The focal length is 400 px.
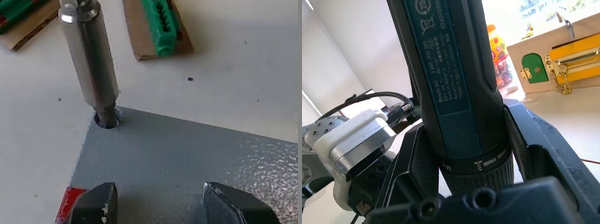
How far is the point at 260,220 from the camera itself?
0.250 ft

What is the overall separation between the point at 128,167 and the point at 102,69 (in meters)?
0.027

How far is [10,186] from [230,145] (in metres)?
0.089

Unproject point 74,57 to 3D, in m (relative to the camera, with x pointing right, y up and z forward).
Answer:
(-0.018, 0.012, 0.096)

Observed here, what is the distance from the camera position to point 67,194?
0.337 ft

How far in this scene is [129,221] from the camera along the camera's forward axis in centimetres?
10.0

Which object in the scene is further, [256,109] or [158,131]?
[256,109]

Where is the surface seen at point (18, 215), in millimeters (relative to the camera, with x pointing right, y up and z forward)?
(-50, -39, 147)

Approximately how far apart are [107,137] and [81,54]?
2.8 cm

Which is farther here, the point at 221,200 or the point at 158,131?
the point at 158,131

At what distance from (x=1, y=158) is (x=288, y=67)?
0.454ft

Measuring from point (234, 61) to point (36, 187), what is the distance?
4.33 inches

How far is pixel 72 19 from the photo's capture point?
0.085 metres

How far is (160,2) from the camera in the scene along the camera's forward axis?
196mm

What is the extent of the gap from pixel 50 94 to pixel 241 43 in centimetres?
9.7

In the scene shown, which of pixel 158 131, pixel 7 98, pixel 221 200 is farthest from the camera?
pixel 7 98

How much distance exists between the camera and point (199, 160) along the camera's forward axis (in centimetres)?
10.9

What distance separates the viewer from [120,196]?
0.103 m

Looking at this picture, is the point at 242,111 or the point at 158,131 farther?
the point at 242,111

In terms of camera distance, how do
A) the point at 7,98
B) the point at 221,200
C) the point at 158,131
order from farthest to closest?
the point at 7,98, the point at 158,131, the point at 221,200

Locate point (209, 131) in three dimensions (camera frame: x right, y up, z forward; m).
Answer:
(0.017, -0.006, 0.114)

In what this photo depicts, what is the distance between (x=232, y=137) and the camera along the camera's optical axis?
0.113 meters

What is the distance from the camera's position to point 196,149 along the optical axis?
111 millimetres
